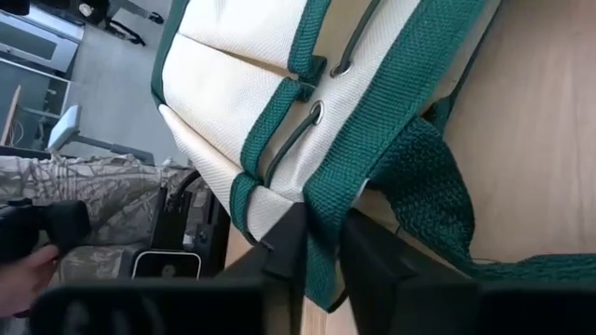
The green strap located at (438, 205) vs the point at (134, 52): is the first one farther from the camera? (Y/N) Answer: N.
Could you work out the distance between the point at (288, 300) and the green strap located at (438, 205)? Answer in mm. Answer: Best guess: 61 mm.
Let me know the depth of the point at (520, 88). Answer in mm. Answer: It's about 110 mm away.
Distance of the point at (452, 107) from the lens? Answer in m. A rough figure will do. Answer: It's roughly 0.12 m from the lens.
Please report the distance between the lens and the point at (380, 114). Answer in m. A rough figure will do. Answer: I'd estimate 0.09 m.
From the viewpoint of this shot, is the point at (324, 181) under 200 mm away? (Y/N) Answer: Y.
